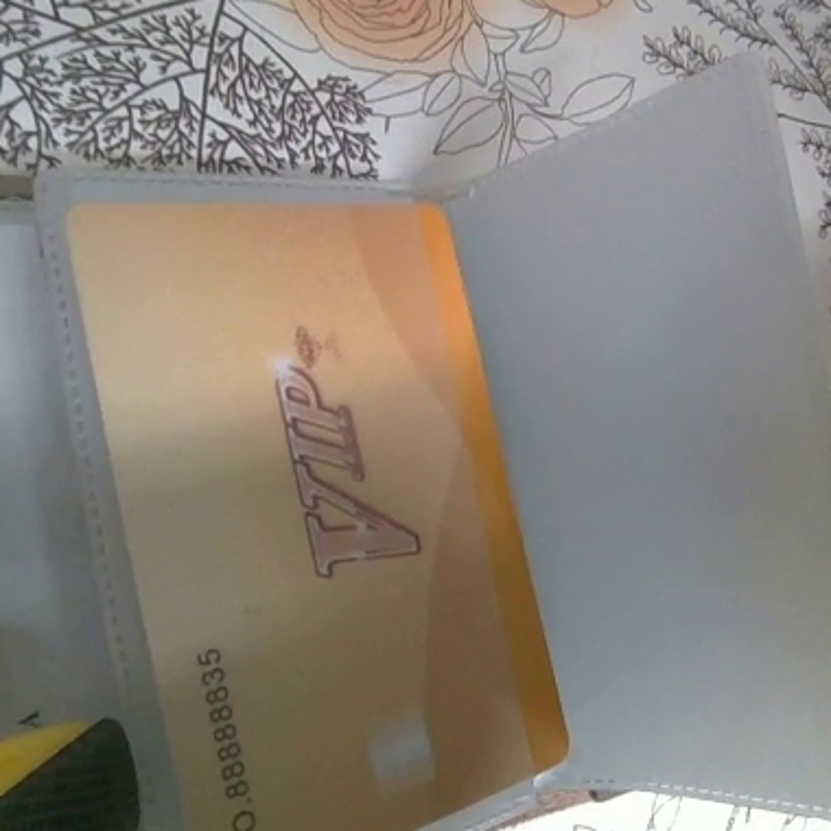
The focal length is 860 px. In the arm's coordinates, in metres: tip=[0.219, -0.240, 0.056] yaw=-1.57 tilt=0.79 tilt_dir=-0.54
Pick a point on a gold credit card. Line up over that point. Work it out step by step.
Gold credit card: pixel (315, 556)
Spot straight below the gripper: (427, 734)
Offset right in the image: about -0.016 m
Offset up in the image: about 0.024 m
Image right, in the arm's axes = (cos(yaw), sin(yaw)) = (cos(-1.57), sin(-1.57)) = (0.001, -1.000)
Image up, in the arm's axes = (-sin(yaw), cos(yaw)) = (1.000, 0.001)
Move = offset right * image right + offset up * image up = -0.016 * (0.001, -1.000) + 0.024 * (1.000, 0.001) = (0.024, 0.016) m
New position = tip + move = (0.219, -0.240) + (0.024, 0.016) = (0.243, -0.224) m
Length of the move = sqrt(0.024^2 + 0.016^2) = 0.029 m
Lined up before moving (within 0.02 m)? 0.029 >= 0.02, so no
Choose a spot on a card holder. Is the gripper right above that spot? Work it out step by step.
Card holder: pixel (665, 427)
Spot straight below the gripper: (427, 734)
Offset right in the image: about 0.025 m
Offset up in the image: about 0.040 m
Image right, in the arm's axes = (cos(yaw), sin(yaw)) = (cos(-1.57), sin(-1.57)) = (0.001, -1.000)
Image up, in the arm's axes = (-sin(yaw), cos(yaw)) = (1.000, 0.001)
Move = offset right * image right + offset up * image up = 0.025 * (0.001, -1.000) + 0.040 * (1.000, 0.001) = (0.040, -0.025) m
New position = tip + move = (0.219, -0.240) + (0.040, -0.025) = (0.259, -0.265) m
Length of the move = sqrt(0.040^2 + (-0.025)^2) = 0.047 m
Lined up (within 0.02 m)? 0.047 >= 0.02, so no
